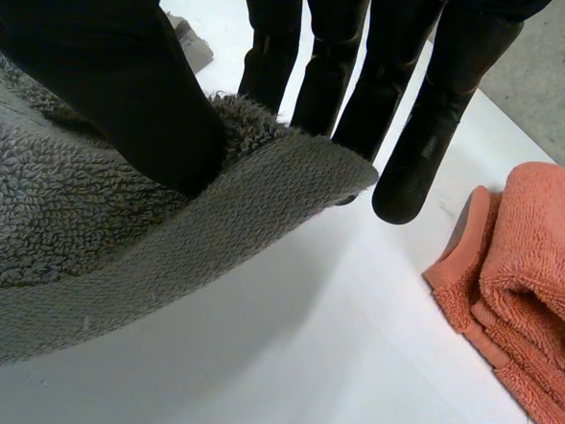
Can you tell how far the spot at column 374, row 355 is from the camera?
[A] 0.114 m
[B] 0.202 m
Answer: B
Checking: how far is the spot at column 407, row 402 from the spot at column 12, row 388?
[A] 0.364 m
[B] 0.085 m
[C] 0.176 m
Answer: C
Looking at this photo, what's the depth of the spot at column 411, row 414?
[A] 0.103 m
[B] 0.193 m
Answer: B
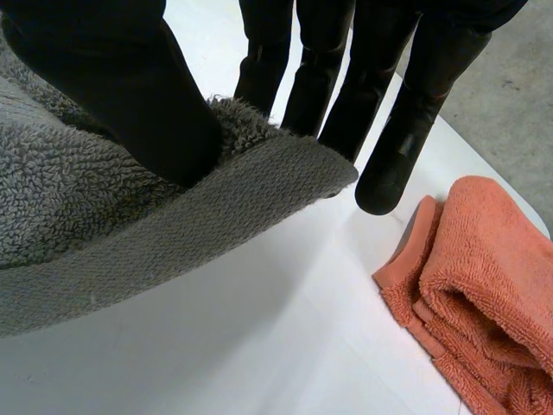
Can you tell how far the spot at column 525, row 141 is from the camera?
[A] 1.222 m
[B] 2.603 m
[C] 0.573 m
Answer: C
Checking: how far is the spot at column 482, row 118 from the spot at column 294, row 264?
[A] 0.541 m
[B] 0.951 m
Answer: A
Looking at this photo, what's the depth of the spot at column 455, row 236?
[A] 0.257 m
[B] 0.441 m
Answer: A
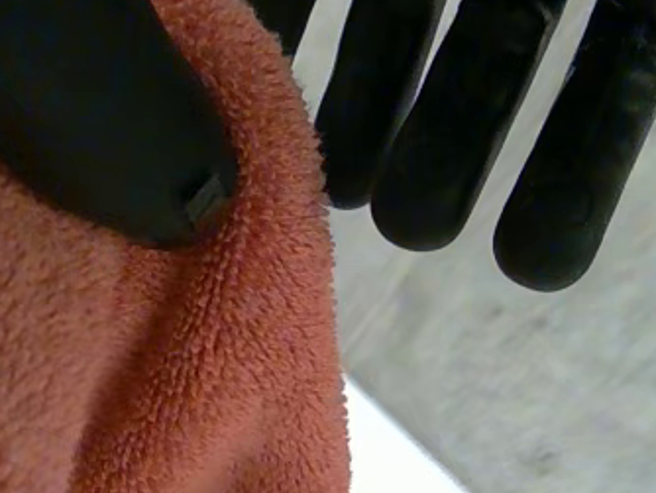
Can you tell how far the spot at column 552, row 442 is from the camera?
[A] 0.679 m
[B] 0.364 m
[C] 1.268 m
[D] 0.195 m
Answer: A
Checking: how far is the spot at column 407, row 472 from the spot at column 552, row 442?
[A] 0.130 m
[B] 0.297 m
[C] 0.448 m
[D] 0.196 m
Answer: A
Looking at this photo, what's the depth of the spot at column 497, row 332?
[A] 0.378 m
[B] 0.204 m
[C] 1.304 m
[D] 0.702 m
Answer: D
